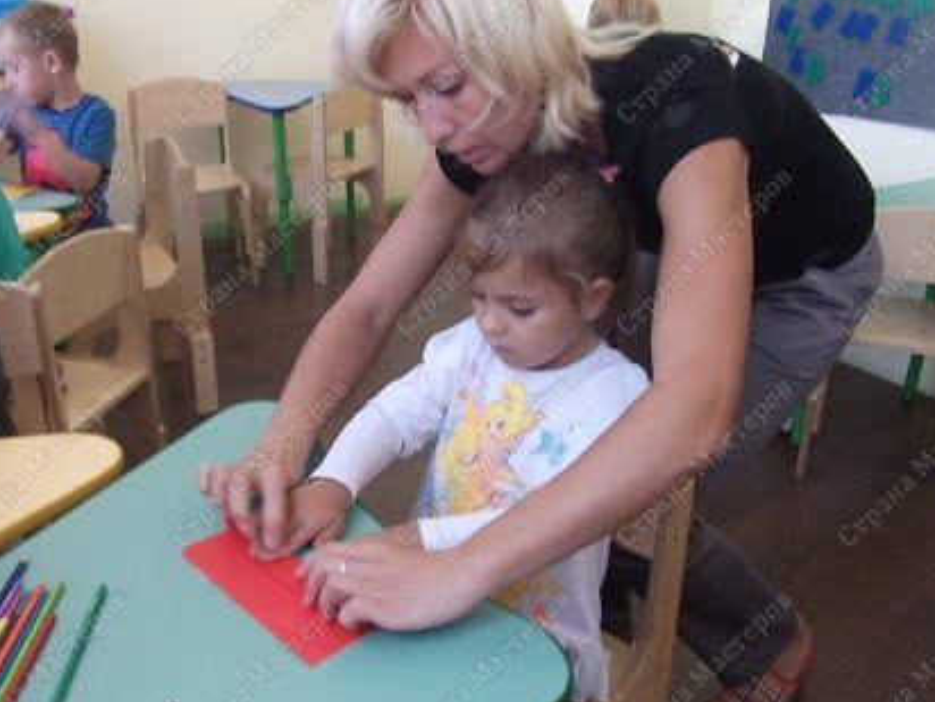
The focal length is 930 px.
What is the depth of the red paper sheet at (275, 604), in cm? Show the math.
Endpoints: (211, 535), (343, 649)
True size ≈ 16.1 cm
Size in pixels = √((343 - 211)² + (649 - 535)²) = 174 px
Distance from the camera = focal length · true size / size in pixels = 930 · 16.1 / 174 = 86.1 cm
